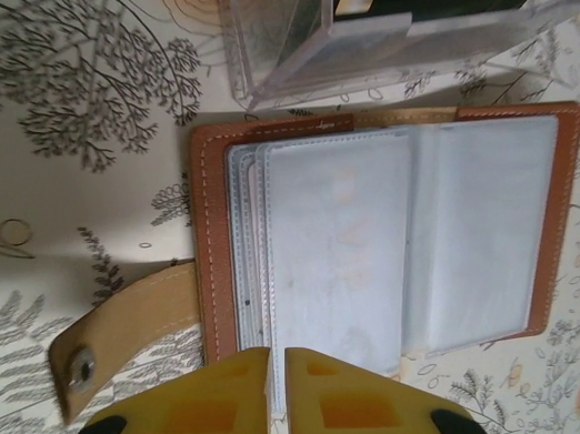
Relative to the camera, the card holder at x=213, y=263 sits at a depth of 13 cm.
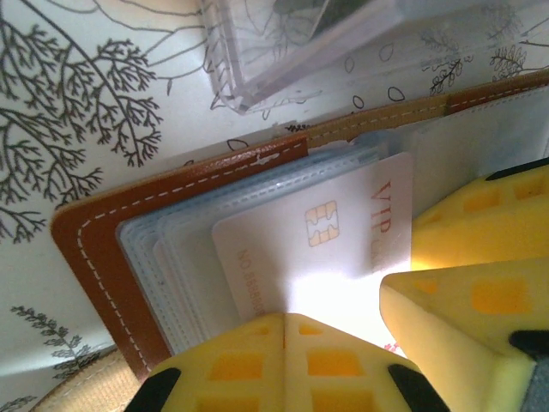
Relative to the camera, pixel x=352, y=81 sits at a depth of 8 cm.
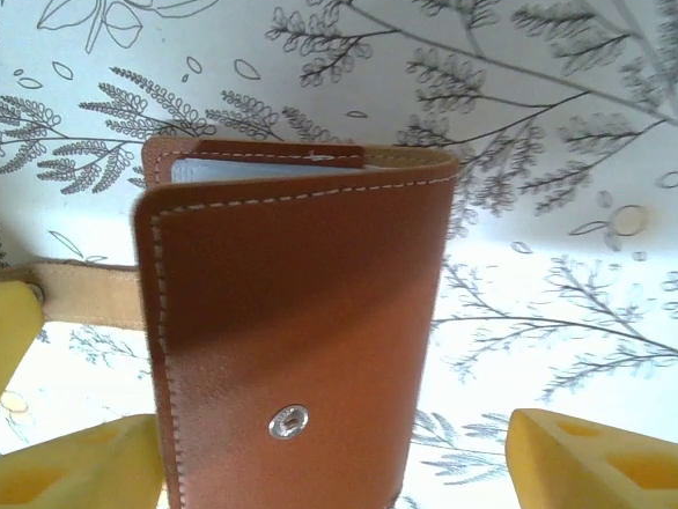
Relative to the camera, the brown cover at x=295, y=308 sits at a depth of 8 cm.
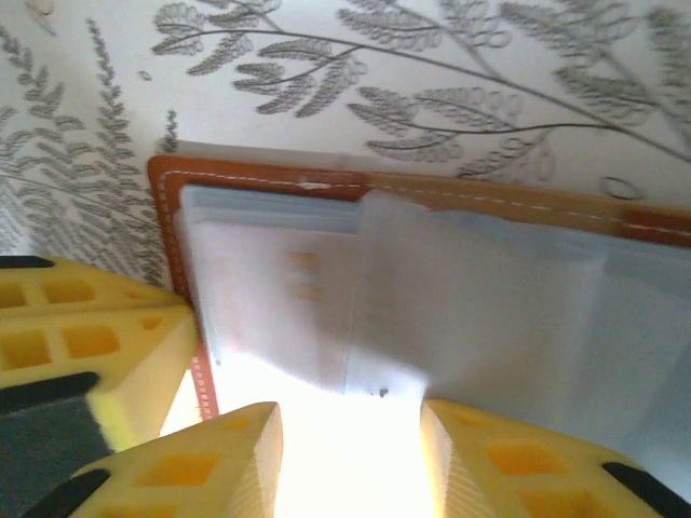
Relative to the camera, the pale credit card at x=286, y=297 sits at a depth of 10 cm.
